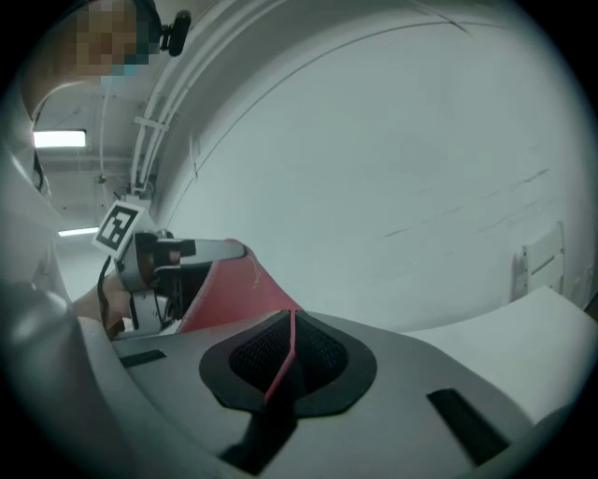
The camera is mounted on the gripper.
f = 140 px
So how far away from us is the spot at pixel (226, 260) in this picture in millimeters? Roughly is fine. Leave out the unit. 157
So how far away from us is the spot at pixel (220, 160) in this picture in millimeters? Roughly is fine. Leave out the unit. 936
So how far away from us is the spot at pixel (376, 247) in this picture in millimeters? Roughly is fine. Leave out the unit. 508
So how far away from us is the spot at pixel (249, 116) in this picture in millimeters? Roughly is fine. Leave out the unit. 767
